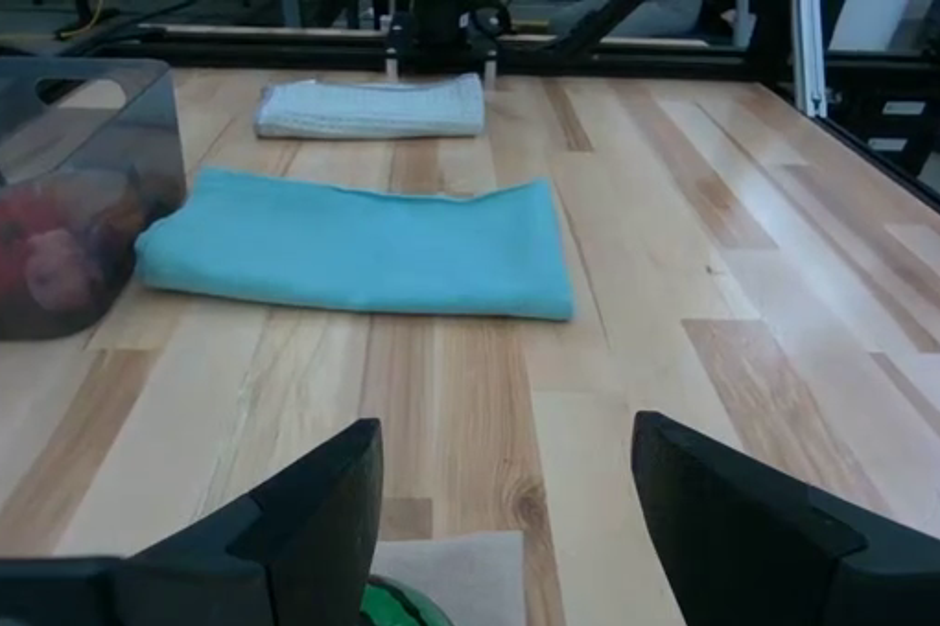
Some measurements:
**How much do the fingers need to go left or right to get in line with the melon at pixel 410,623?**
Left 0.7 in

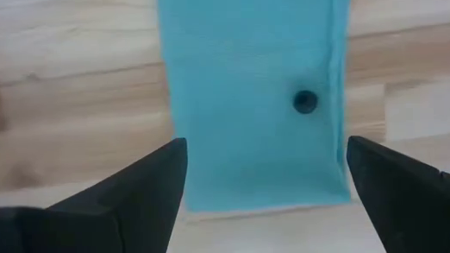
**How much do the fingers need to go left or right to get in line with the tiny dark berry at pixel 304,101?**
Right 1.2 in

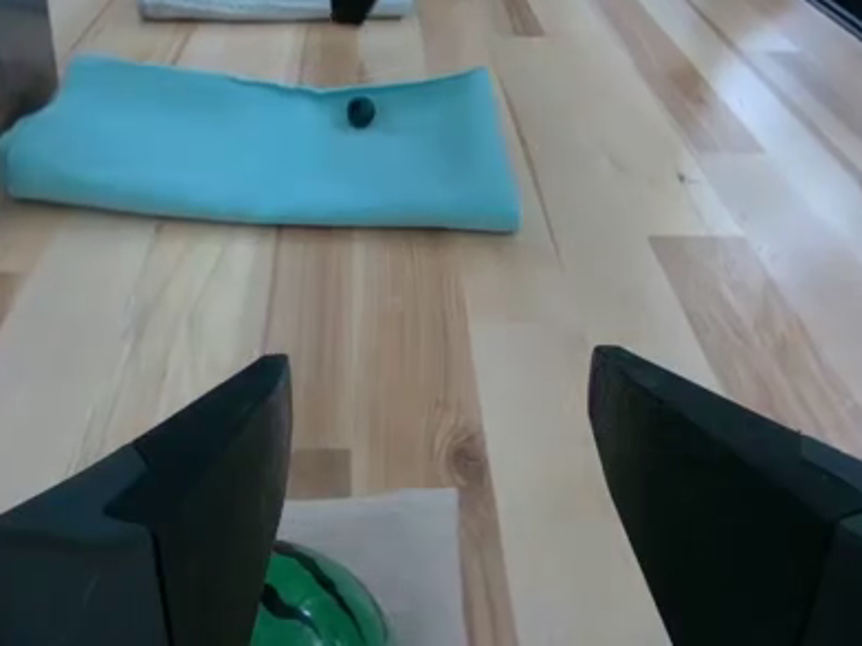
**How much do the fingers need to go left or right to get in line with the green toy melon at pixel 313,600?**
Left 0.8 in

